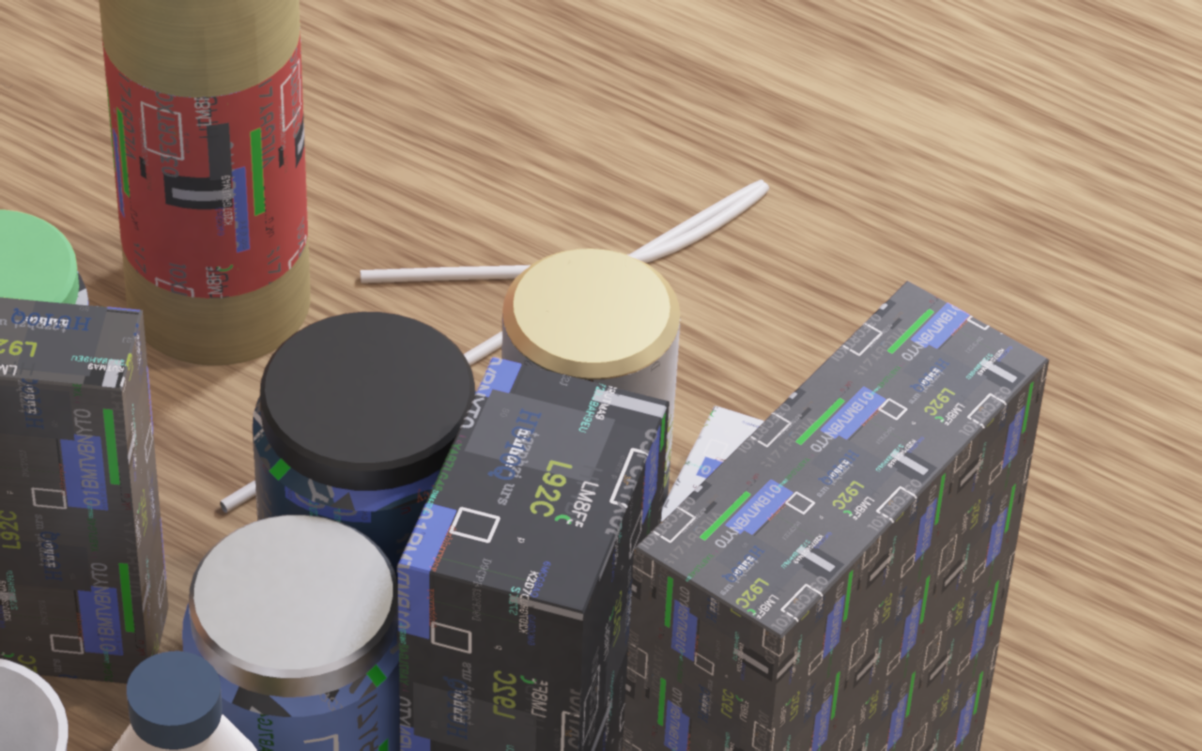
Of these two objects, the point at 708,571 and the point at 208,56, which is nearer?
the point at 708,571

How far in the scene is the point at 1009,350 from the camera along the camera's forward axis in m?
1.23

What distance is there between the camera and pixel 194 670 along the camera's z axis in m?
1.19

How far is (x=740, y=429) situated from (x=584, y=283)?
11.4cm

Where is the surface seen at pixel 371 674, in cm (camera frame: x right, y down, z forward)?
(-8.0, 10.4, 129.0)

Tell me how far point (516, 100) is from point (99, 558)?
365 millimetres

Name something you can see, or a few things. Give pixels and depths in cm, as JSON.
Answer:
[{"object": "box", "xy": [530, 567], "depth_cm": 124.2}]

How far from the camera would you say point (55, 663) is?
54.92 inches

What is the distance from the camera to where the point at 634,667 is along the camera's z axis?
1.21m

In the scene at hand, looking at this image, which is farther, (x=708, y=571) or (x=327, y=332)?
(x=327, y=332)

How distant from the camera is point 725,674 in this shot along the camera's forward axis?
117.9 cm

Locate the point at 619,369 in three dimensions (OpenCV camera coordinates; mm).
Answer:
(7, -2, 1355)

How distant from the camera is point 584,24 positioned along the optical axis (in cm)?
165.8

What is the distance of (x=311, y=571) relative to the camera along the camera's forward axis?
4.261ft

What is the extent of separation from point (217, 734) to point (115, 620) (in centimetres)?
18.2

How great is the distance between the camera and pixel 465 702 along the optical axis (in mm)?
1285

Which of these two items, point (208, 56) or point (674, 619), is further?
point (208, 56)

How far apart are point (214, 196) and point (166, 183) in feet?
0.06
